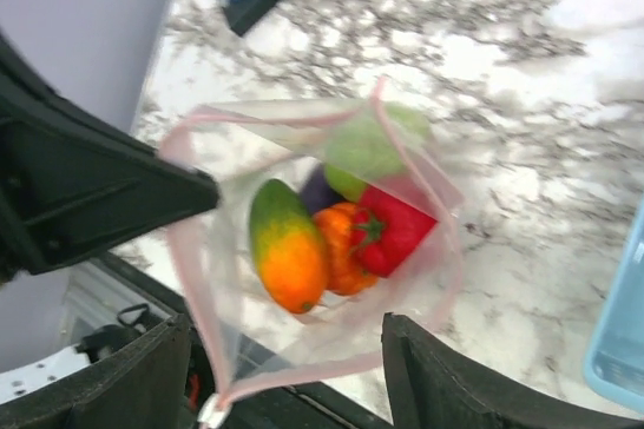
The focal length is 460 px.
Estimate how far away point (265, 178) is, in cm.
55.9
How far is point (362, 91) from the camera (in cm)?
49.5
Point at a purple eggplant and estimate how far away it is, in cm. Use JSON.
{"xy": [316, 193], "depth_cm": 45.8}
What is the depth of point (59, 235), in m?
0.200
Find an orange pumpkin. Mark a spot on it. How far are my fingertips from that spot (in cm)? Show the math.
Where the fingertips would meet: pixel (287, 328), depth ≈ 14.9 cm
Orange pumpkin: pixel (347, 276), depth ≈ 38.6 cm
Ahead = object depth − fingertip depth = 38.6 − 14.9 = 23.7 cm
Right of the fingertips ≈ 4.1 cm
Down from the fingertips ≈ -1.2 cm
Straight-line distance = √(ahead² + right² + down²) = √(23.7² + 4.1² + (-1.2)²) = 24.1 cm
